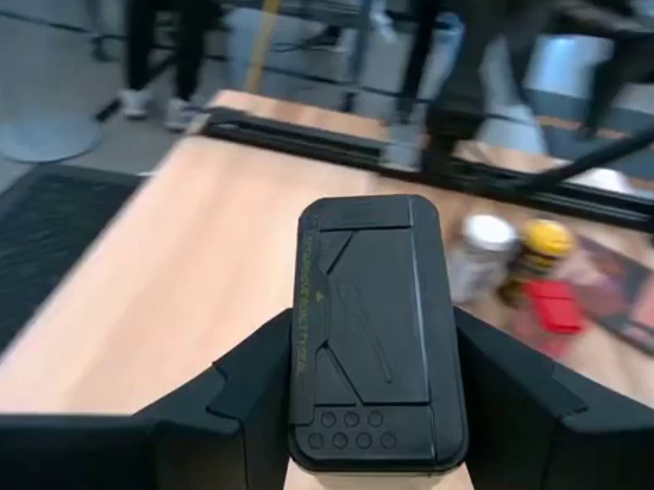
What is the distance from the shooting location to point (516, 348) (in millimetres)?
81

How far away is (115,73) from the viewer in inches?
93.35

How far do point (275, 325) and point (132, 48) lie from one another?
2.210m

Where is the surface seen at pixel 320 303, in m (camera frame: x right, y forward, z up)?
(-0.001, 0.088, -0.011)

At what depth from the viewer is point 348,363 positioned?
0.266 feet

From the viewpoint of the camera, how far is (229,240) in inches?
14.24

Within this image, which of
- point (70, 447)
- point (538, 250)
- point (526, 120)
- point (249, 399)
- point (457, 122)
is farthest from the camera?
point (526, 120)

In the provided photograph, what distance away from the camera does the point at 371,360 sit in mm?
81

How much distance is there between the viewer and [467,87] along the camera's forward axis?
1.983ft

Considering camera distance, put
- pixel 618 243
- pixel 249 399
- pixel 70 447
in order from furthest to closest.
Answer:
1. pixel 618 243
2. pixel 249 399
3. pixel 70 447

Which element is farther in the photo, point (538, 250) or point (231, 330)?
point (538, 250)

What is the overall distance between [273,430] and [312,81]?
2.640 metres

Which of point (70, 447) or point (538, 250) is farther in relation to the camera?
point (538, 250)

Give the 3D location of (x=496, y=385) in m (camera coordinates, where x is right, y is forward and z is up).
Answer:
(0.028, 0.074, -0.023)

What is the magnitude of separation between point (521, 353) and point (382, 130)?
0.780m

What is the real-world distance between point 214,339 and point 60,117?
2113 mm

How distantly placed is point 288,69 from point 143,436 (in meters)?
2.784

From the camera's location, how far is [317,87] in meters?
2.501

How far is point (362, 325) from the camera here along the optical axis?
0.085 metres

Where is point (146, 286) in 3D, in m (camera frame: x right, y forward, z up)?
(-0.127, 0.317, -0.029)

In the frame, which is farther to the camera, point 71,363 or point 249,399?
point 71,363

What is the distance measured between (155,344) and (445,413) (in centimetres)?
24.8

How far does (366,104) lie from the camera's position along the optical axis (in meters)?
2.340
